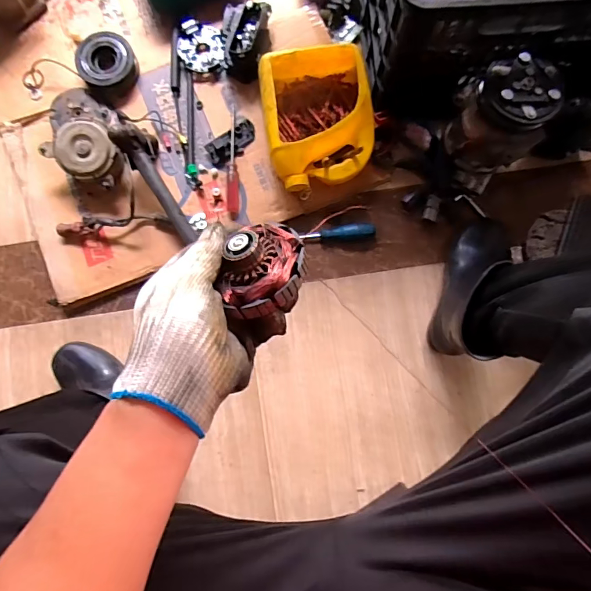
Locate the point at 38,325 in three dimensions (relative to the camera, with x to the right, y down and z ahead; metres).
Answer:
(-0.460, 0.054, 0.768)

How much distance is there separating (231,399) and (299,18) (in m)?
0.710

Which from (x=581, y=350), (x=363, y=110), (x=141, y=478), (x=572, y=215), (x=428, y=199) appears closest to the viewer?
(x=141, y=478)

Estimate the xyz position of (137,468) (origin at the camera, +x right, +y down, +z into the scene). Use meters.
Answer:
(-0.090, 0.098, 0.244)

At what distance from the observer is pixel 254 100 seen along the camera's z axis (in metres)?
0.800

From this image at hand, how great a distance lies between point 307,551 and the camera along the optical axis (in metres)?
0.372

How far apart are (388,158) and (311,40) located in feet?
0.889

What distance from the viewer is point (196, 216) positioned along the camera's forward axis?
77.2cm

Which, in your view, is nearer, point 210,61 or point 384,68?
point 384,68

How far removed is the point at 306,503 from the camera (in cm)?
72.6

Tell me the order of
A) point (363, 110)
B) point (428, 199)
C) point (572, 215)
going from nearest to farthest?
point (572, 215) < point (363, 110) < point (428, 199)

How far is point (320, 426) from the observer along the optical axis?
74.1cm

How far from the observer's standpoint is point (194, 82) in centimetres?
81.1

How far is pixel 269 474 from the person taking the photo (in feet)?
2.403

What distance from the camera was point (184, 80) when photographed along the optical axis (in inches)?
31.95

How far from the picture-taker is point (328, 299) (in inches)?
30.11

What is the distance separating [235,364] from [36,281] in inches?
26.20

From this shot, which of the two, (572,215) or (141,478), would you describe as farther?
(572,215)

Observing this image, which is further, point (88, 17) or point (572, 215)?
point (88, 17)

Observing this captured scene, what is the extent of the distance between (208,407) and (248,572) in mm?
186

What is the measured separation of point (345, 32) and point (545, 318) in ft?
2.217

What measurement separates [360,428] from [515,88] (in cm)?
57.2

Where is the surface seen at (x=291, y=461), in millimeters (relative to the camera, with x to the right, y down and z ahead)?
(-7, 283, 730)
